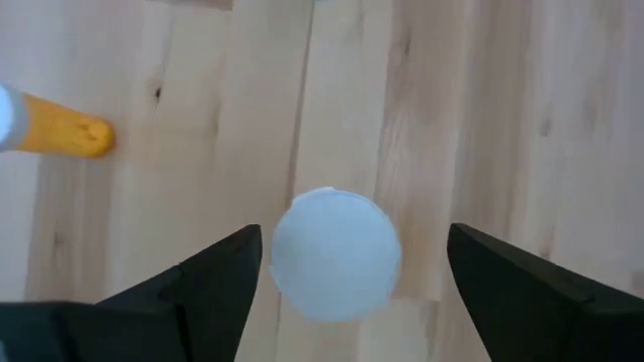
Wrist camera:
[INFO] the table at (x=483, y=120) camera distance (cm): 18.1
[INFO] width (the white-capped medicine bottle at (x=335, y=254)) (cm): 4.4
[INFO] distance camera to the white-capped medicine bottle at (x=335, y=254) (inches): 4.3
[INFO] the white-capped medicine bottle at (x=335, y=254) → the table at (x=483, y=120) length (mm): 125
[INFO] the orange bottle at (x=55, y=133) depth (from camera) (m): 0.133
